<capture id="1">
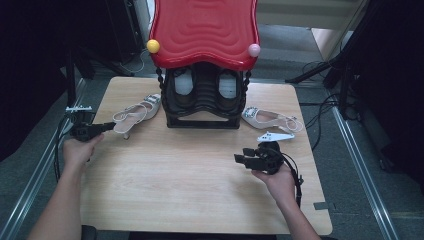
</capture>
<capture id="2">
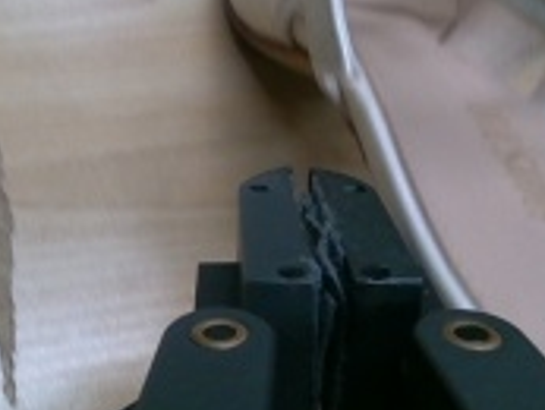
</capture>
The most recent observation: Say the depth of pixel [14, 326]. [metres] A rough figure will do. Pixel [14, 326] sits about 0.13 m away.
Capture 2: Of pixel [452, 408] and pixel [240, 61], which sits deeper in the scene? Pixel [240, 61], it's more distant.
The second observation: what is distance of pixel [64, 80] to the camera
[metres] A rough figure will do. The depth is 0.16 m.
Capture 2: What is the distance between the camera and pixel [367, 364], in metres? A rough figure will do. Estimated at 0.08 m.
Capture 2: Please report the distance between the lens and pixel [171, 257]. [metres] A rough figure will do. I'd estimate 0.15 m.
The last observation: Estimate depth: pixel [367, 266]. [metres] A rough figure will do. Its depth is about 0.08 m.
